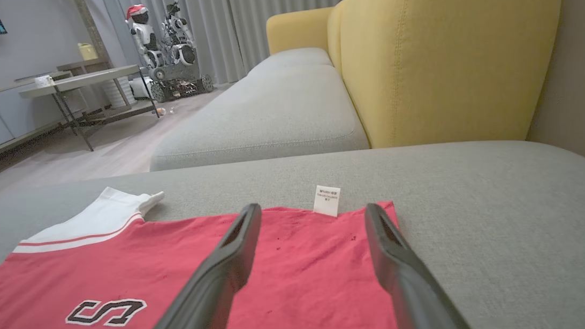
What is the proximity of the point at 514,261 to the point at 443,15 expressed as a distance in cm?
41.0

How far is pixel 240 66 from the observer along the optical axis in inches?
144.42

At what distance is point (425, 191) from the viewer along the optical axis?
0.296 meters

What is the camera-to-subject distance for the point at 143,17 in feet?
10.698

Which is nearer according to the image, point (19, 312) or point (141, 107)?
point (19, 312)

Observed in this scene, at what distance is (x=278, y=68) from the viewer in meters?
1.488

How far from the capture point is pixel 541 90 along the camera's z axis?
484 mm

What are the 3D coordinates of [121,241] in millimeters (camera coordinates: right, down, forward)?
(-184, 83, 287)

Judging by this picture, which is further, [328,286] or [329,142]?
[329,142]

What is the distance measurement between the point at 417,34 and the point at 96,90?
3502 millimetres

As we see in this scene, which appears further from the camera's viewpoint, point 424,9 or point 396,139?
point 396,139

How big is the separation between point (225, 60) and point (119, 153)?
2.269 metres

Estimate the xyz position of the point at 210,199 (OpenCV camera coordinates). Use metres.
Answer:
(-0.105, 0.046, 0.343)

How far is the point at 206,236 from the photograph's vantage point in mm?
268

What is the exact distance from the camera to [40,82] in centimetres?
175.9

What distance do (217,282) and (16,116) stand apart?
109.11 inches

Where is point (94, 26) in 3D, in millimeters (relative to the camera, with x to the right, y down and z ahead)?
(-2066, -1440, 2947)

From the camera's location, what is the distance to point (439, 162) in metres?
0.360

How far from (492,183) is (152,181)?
0.485 m

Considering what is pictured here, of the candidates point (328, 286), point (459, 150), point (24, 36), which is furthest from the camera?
point (24, 36)

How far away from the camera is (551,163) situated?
1.076 ft

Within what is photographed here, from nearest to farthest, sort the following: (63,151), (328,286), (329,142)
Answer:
1. (328,286)
2. (329,142)
3. (63,151)

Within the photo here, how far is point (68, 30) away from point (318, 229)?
378.1 centimetres
